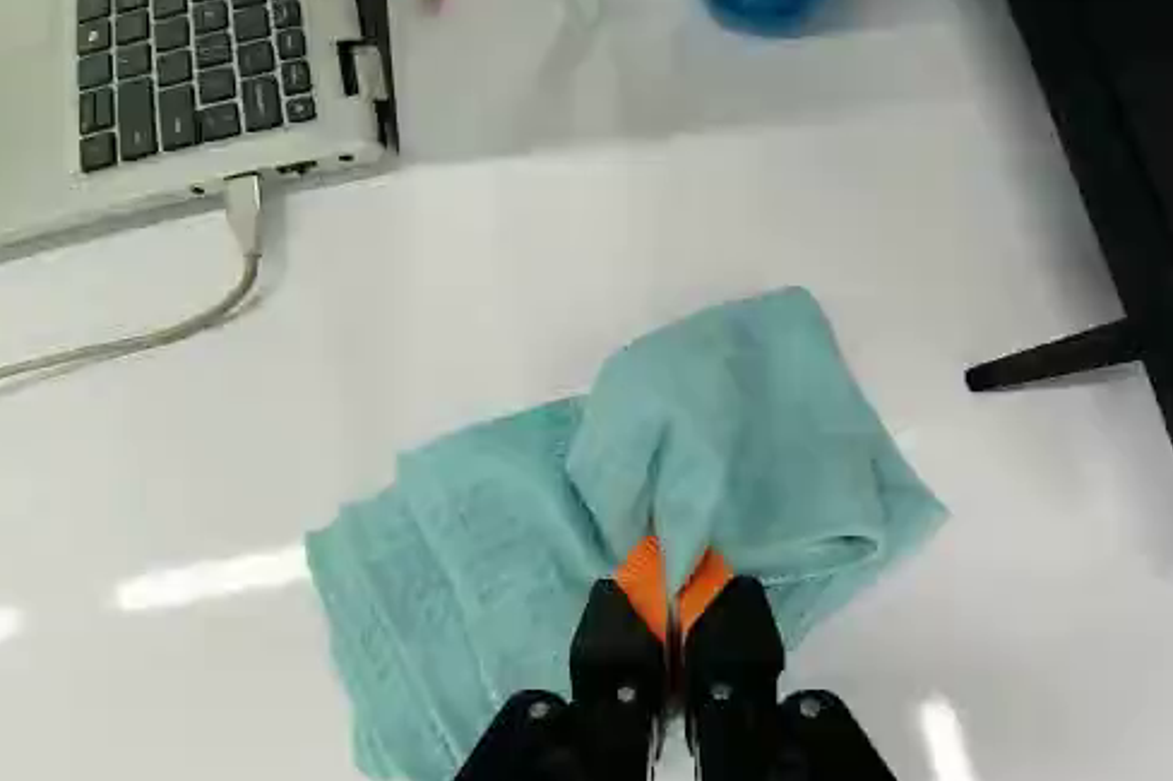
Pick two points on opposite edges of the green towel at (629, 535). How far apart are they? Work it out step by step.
True span ≈ 20.6 cm
Edge pixels: (342, 676), (873, 416)
Apparent span = √((873 − 342)² + (676 − 416)²) = 591 px
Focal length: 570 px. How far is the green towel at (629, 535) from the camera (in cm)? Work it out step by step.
Depth = focal length × true span ÷ apparent span = 570 × 20.6 ÷ 591 = 19.9 cm
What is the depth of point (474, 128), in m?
0.262
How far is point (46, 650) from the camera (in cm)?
21.4
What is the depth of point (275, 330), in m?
0.241
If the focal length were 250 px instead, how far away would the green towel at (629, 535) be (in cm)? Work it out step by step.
Depth = focal length × true span ÷ apparent span = 250 × 20.6 ÷ 591 = 8.7 cm
